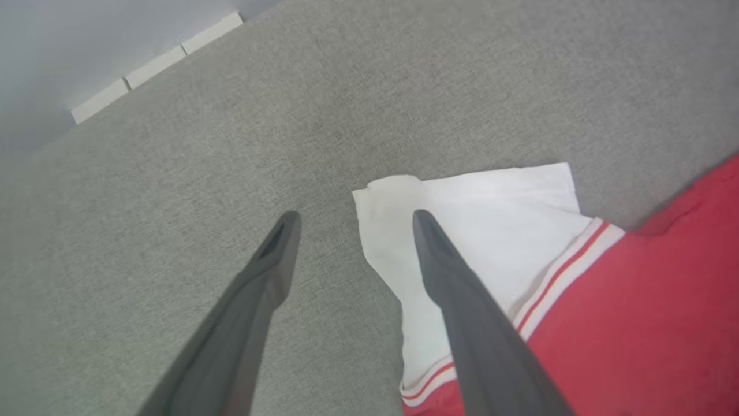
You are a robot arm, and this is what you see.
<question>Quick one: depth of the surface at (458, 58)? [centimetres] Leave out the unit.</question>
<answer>18</answer>
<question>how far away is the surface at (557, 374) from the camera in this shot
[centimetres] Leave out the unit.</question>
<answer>18</answer>
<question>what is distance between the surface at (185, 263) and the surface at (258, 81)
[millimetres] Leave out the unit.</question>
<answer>127</answer>
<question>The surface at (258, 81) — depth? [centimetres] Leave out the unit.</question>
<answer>19</answer>
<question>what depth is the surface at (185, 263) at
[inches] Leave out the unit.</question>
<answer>7</answer>
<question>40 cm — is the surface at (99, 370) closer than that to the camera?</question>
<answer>yes</answer>
